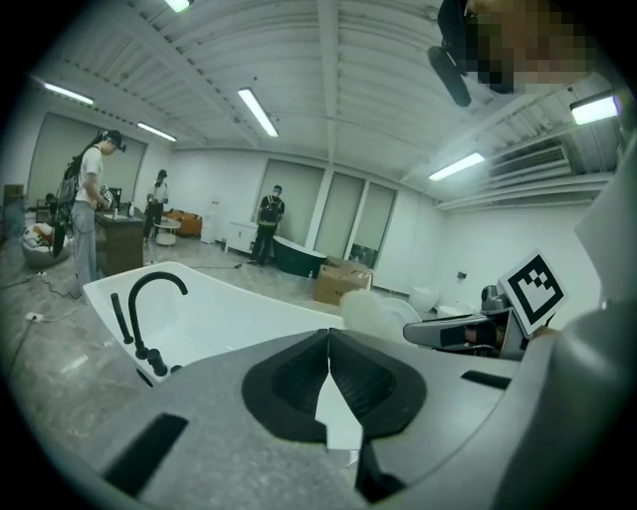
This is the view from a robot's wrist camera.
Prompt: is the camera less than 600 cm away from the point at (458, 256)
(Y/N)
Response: Y

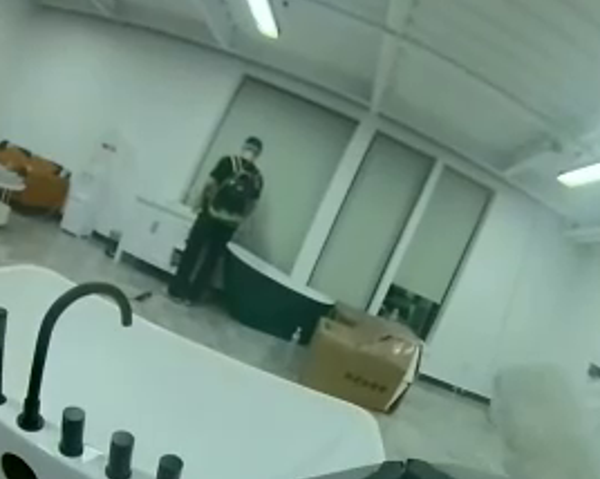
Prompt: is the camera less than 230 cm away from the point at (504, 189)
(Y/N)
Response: N

